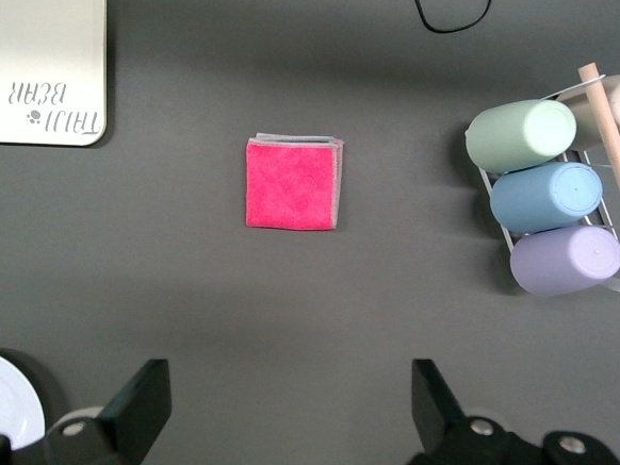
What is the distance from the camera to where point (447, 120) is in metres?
0.537

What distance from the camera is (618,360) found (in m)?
0.556

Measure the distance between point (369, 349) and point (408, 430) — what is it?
0.428 feet

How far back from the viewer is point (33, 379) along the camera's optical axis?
2.018 ft

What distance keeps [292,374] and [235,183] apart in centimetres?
27.9

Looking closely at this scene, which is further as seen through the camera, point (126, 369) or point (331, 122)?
point (126, 369)

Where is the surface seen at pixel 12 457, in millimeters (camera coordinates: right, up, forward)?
(-74, -56, 103)

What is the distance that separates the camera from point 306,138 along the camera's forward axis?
0.542 meters

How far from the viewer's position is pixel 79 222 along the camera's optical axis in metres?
0.585

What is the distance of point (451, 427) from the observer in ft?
0.366

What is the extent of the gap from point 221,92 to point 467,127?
13.00 inches

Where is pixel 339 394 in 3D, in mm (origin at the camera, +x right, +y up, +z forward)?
(41, -229, 583)

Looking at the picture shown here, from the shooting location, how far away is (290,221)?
0.549 metres

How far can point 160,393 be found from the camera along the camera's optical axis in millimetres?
144

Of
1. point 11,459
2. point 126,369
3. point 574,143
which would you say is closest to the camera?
point 11,459

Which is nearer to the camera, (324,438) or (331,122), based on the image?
(331,122)

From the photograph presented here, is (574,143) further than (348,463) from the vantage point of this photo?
No

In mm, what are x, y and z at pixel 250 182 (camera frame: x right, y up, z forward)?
(-78, 66, 545)

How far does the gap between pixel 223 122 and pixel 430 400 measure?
1.646 feet

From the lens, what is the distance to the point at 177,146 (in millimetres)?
564

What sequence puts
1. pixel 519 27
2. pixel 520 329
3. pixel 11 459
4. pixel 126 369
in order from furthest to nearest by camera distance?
pixel 126 369
pixel 520 329
pixel 519 27
pixel 11 459

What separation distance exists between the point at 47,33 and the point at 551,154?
648 mm

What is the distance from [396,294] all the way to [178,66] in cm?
42.9
